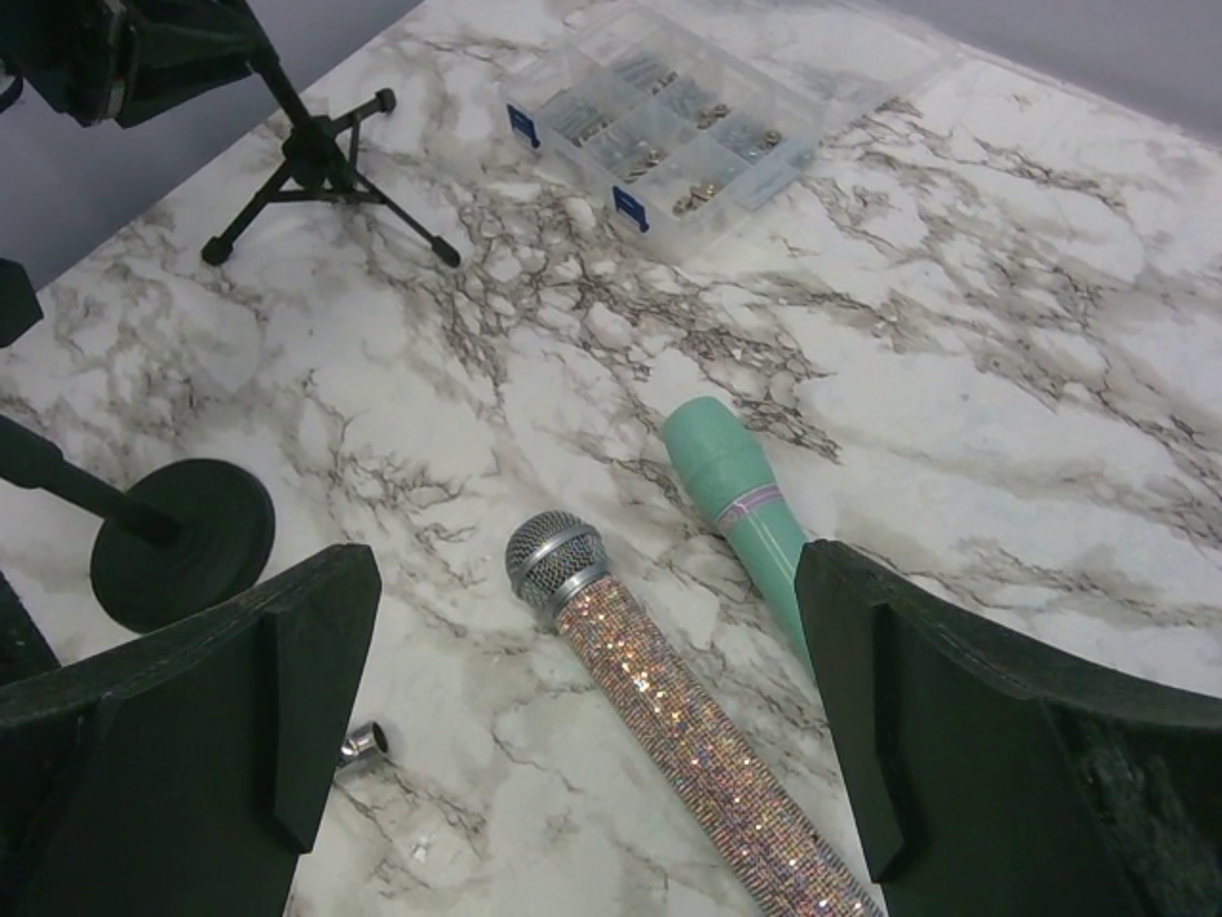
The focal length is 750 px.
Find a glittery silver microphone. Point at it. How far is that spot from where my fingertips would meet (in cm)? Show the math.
Where the fingertips would meet: pixel (585, 562), depth ~ 14.9 cm
Glittery silver microphone: pixel (757, 826), depth ~ 30.8 cm
Ahead = object depth - fingertip depth = 30.8 - 14.9 = 15.9 cm
Right of the fingertips ~ 6.4 cm
Down from the fingertips ~ 13.1 cm
Distance = sqrt(ahead**2 + right**2 + down**2) = sqrt(15.9**2 + 6.4**2 + 13.1**2) = 21.6 cm
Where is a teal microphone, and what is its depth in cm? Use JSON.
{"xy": [718, 459], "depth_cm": 37.6}
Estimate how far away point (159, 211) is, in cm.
59.2
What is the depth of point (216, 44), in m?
0.397
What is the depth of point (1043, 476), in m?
0.391
